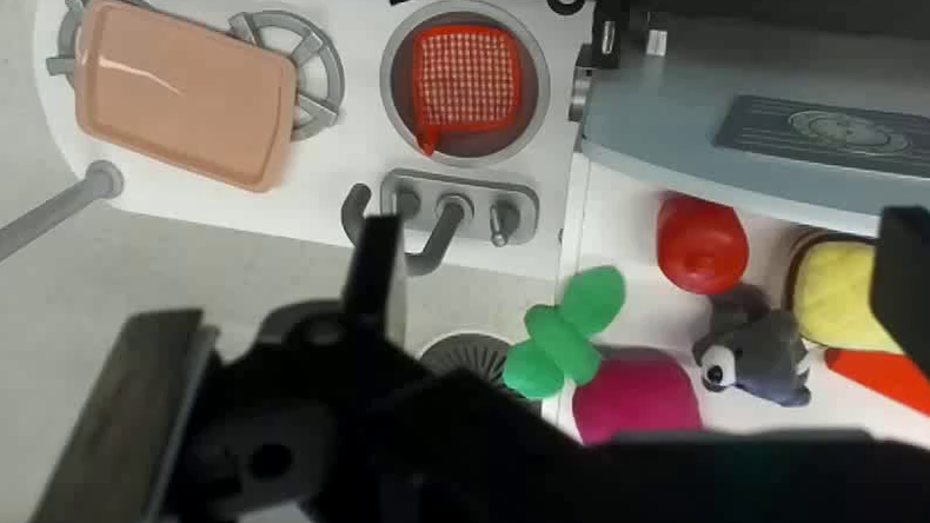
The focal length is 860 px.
- For this image, determine the depth of the smooth pink tray.
- About 853 millimeters
- Which one is more distant from the lens: the red-and-white checked cloth or the shiny red pepper?
- The red-and-white checked cloth
- What is the longest measurement of the smooth pink tray?
- About 227 millimeters
